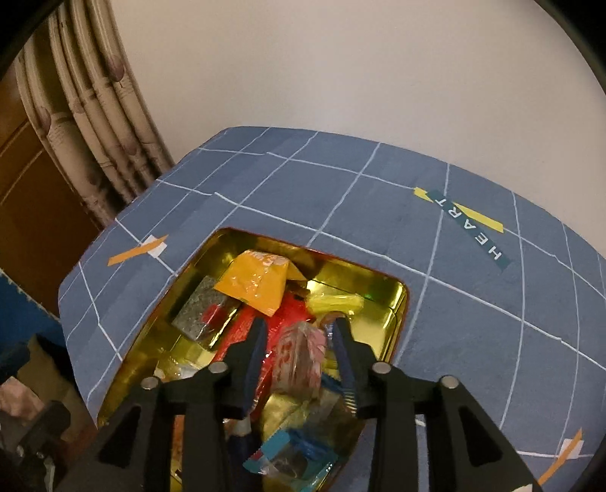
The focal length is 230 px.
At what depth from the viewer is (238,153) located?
40.9cm

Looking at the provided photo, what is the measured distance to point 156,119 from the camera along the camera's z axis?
674 millimetres

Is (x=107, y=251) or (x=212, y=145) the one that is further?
(x=212, y=145)

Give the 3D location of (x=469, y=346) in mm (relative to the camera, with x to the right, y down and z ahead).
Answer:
(149, 74, 152)

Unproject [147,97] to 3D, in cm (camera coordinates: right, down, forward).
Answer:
(-58.2, -63.3, 58.8)

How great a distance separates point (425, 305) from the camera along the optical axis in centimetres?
18.5

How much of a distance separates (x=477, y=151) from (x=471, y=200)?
0.10 metres

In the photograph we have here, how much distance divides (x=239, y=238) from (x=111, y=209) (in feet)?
3.02

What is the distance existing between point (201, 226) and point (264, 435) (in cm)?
25.6

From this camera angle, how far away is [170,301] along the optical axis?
177 mm

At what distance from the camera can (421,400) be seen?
0.06 meters

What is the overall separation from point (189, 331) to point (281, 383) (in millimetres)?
93

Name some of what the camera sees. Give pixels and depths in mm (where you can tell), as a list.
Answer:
- gold tin tray (394, 326)
- small clear pink-and-red packet (301, 356)
- grey bar (201, 310): 184 mm
- orange packet (258, 284): 177 mm

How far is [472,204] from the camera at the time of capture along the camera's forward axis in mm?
245

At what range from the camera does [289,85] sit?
35.4 centimetres

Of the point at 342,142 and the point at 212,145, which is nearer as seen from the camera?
the point at 342,142

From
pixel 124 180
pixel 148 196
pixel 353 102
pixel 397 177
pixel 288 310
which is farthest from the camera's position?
pixel 124 180

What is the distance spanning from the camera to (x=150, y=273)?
0.25m
